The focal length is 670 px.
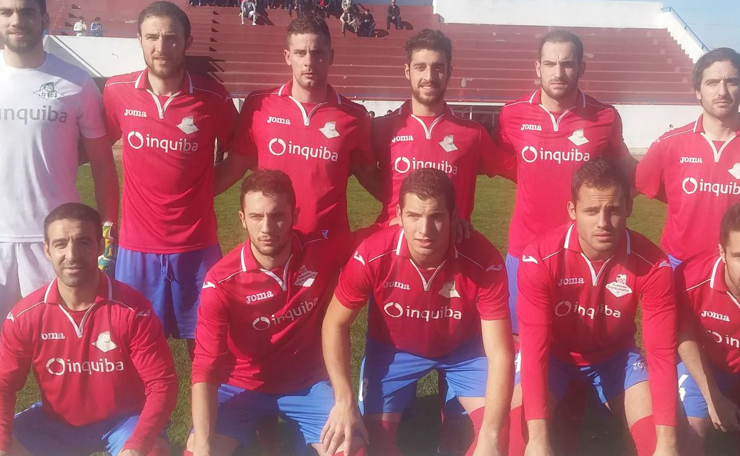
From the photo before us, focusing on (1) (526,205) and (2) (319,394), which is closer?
(2) (319,394)

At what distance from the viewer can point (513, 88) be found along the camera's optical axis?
75.1ft

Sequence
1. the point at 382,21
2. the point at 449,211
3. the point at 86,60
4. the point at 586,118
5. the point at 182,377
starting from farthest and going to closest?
the point at 382,21
the point at 86,60
the point at 182,377
the point at 586,118
the point at 449,211

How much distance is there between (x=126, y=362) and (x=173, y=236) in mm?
775

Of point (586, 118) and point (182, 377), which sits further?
point (182, 377)

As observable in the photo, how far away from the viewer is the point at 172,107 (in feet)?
10.9

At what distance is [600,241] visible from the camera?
2.74 meters

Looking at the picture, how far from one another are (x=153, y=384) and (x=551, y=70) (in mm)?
2372

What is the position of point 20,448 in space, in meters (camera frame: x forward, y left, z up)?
(2.74, 1.40, -0.88)

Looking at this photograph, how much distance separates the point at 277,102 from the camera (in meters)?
3.50

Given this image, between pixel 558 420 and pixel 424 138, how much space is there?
158cm

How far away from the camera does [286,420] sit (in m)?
3.26

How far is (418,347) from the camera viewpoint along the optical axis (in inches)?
122

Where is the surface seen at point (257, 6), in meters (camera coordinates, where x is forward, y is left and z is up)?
(26.98, 4.54, 8.93)

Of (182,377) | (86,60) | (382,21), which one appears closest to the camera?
(182,377)

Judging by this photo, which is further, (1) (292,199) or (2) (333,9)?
(2) (333,9)

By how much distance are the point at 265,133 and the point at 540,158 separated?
1.42 meters

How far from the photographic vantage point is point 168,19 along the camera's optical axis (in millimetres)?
3167

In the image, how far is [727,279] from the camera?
9.31 feet

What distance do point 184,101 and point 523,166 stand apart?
5.81ft

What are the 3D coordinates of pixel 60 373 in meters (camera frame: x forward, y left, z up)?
(2.81, 1.27, -0.60)

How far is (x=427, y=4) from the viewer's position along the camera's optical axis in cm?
2987

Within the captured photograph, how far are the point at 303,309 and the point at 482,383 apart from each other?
874mm
